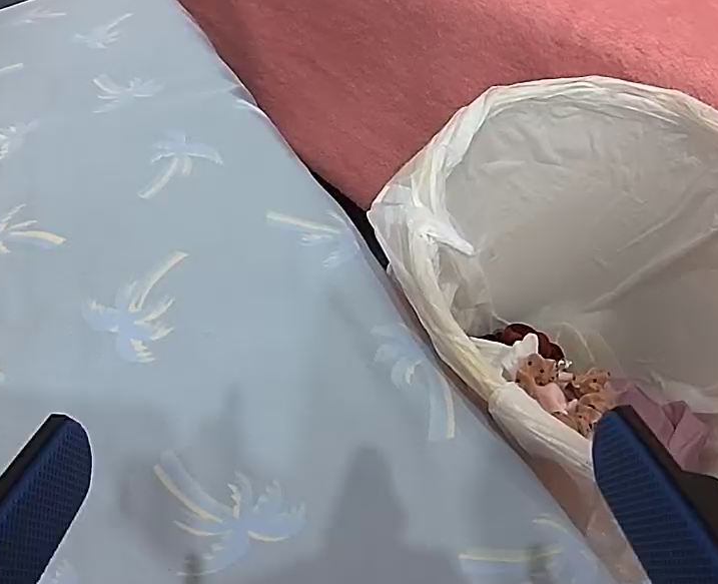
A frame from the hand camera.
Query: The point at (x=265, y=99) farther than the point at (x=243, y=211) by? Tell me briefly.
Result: By about 286 mm.
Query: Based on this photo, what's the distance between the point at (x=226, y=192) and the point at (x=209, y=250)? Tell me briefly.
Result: I'd say 38 mm.
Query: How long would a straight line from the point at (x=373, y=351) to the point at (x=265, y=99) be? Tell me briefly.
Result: It comes to 399 mm.
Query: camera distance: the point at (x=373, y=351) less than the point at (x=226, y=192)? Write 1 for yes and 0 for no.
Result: 1
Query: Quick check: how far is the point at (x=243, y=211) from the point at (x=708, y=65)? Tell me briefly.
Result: I'd say 279 mm.
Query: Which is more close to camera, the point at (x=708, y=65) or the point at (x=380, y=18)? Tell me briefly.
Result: The point at (x=708, y=65) is closest.
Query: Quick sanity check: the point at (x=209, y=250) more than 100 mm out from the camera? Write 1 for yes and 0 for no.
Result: 1
